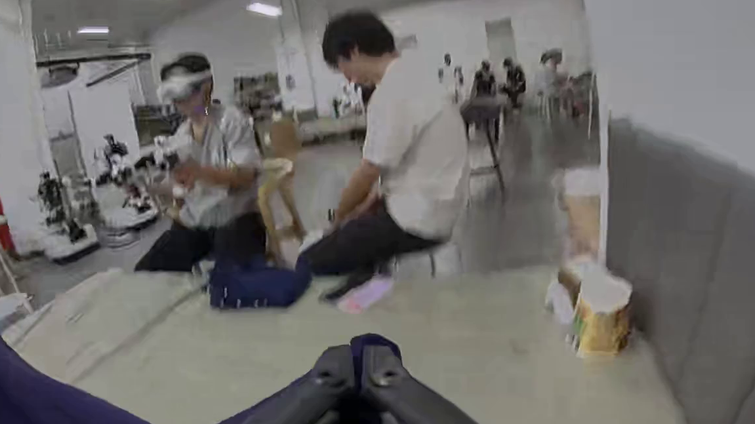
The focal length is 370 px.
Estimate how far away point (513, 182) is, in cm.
336.7
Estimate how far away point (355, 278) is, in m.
1.069
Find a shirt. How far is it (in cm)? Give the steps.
Pixel: (418, 144)
Endpoints: (415, 65), (415, 234)
Size in pixels = 234 − 65 = 169 px
Actual size ≈ 51.8 cm
Distance from the camera = focal length × actual size ÷ size in pixels = 370 × 51.8 ÷ 169 = 113.4 cm
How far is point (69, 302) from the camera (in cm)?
112.6
